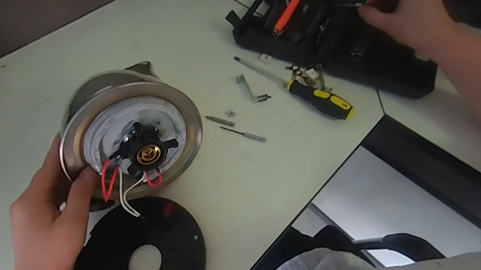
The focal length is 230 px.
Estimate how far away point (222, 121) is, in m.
0.364
